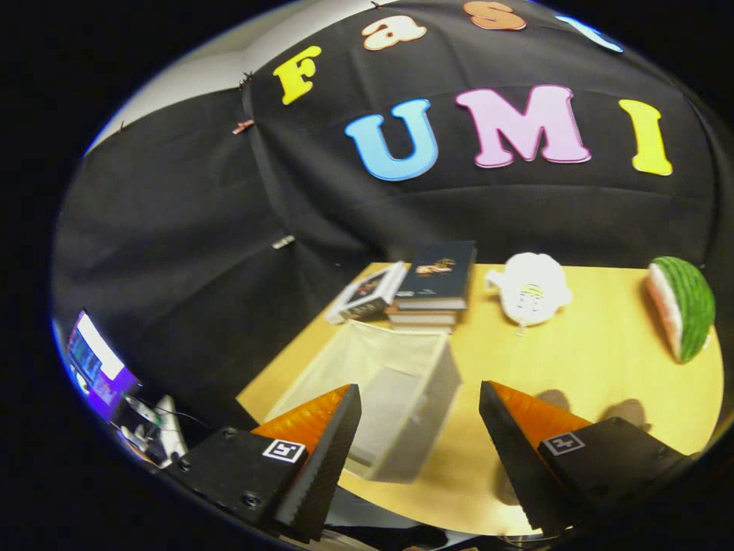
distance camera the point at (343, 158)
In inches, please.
34.8 in
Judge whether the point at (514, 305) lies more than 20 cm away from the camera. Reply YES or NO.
YES
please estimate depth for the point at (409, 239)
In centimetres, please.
94.4 cm
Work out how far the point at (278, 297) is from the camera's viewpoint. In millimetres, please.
1107 mm
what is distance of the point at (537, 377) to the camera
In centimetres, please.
33.3 cm
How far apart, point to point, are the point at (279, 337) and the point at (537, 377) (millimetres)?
1031 mm
